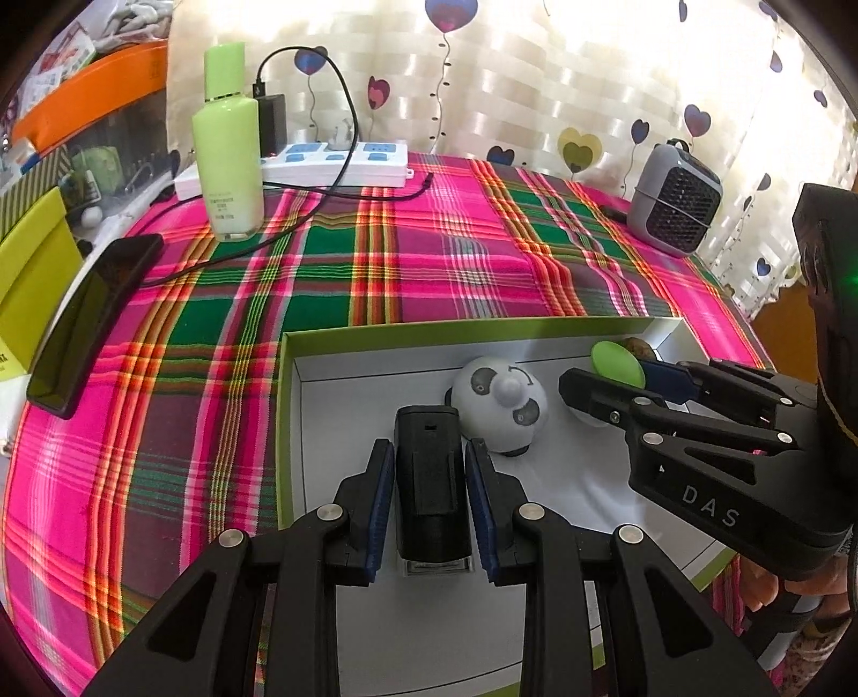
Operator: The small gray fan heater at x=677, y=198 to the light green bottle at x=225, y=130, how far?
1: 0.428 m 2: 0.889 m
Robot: 1
